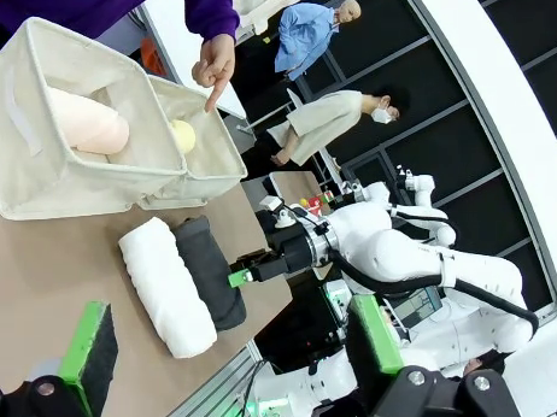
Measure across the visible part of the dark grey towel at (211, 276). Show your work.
Physical size ≈ 20.0 cm
Edges: (187, 222), (233, 325)
Apparent size = √((233 − 187)² + (325 − 222)²) = 113 px
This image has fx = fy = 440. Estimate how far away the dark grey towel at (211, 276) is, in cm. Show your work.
Depth = focal length × physical size ÷ apparent size = 440 × 20.0 ÷ 113 = 77.9 cm
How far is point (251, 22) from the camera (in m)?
2.149
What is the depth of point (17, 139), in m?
0.481
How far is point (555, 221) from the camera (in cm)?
334.3
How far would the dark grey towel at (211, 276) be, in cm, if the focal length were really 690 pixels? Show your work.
Depth = focal length × physical size ÷ apparent size = 690 × 20.0 ÷ 113 = 122.1 cm
